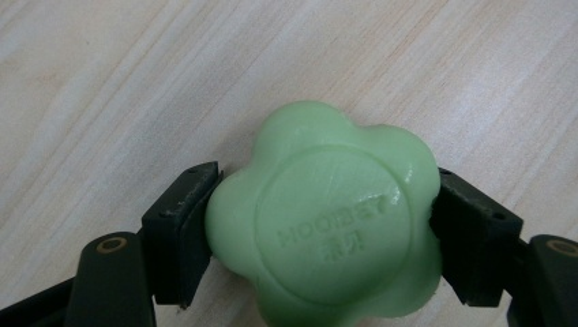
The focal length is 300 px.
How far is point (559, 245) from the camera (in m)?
0.063
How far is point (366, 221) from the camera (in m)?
0.069
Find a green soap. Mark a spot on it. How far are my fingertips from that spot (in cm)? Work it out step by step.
Where the fingertips would meet: pixel (314, 183), depth ≈ 11.4 cm
Green soap: pixel (318, 214), depth ≈ 6.8 cm
Ahead = object depth − fingertip depth = 6.8 − 11.4 = -4.6 cm
Right of the fingertips ≈ -0.3 cm
Down from the fingertips ≈ 0.4 cm
Straight-line distance = √(ahead² + right² + down²) = √((-4.6)² + (-0.3)² + 0.4²) = 4.6 cm
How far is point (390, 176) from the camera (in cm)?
7.0
